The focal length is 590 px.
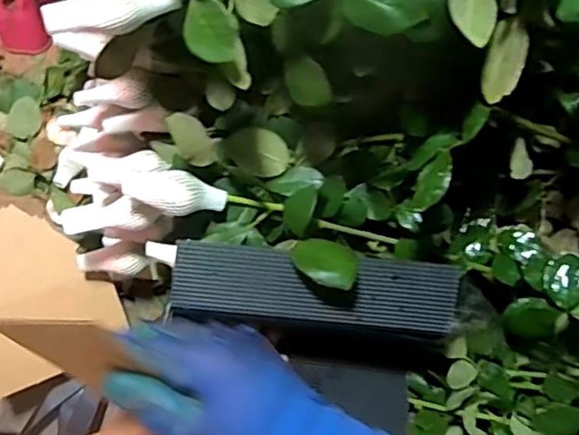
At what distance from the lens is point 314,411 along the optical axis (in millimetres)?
334

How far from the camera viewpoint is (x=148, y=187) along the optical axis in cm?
45.1

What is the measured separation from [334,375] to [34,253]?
0.316 meters

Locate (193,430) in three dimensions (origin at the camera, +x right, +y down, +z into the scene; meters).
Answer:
(-0.055, 0.120, 0.316)

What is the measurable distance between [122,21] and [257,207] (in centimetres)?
18.5

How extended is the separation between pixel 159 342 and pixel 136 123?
0.228m

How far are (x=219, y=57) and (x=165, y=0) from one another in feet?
0.198

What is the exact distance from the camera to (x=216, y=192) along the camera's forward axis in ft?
1.548

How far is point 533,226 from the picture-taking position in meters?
0.567

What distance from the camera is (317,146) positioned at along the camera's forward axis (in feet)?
1.638

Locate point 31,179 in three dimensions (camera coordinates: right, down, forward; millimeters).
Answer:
(-293, -43, 628)

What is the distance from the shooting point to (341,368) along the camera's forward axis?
520 millimetres

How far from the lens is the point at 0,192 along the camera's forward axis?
2.024ft

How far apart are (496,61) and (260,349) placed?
9.36 inches

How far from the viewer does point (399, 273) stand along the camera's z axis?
0.456 metres

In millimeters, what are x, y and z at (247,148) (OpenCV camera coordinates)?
(-37, -54, 482)

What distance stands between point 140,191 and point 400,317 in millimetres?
221

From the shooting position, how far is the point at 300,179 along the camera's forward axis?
48.4cm
